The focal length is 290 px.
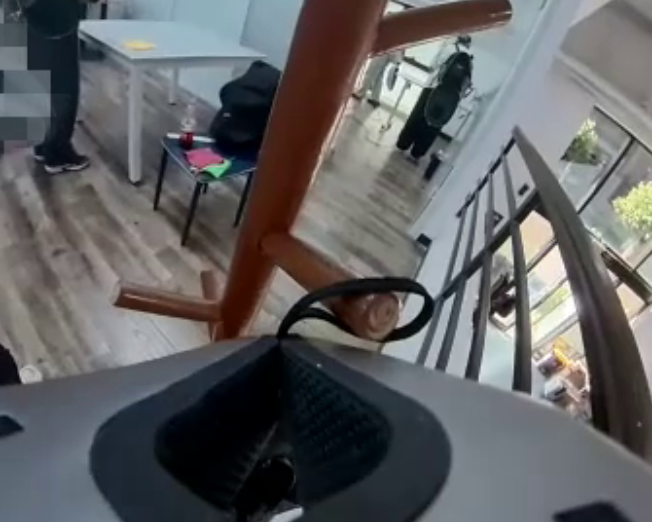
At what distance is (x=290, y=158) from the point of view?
0.131 m

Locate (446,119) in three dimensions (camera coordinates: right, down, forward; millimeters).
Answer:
(1408, -1518, 2983)

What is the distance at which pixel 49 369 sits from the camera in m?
0.810

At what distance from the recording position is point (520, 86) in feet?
4.536

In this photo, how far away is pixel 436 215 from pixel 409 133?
174.8 centimetres

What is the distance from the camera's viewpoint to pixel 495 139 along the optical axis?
162.7 cm

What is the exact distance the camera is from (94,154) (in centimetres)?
150.5

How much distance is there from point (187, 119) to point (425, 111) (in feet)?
9.213

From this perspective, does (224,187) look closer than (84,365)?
No

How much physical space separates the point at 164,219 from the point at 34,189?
815mm

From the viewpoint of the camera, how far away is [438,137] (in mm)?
3356

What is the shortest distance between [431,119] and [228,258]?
2.803 meters

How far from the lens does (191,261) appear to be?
1377 millimetres

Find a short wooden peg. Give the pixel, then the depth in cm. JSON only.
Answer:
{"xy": [306, 277], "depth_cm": 13.3}

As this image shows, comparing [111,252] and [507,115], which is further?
[507,115]

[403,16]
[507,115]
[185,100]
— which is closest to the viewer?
[403,16]

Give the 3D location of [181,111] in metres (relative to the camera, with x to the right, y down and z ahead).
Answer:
(-1.330, -1.347, 2.267)

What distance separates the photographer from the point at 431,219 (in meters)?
2.147
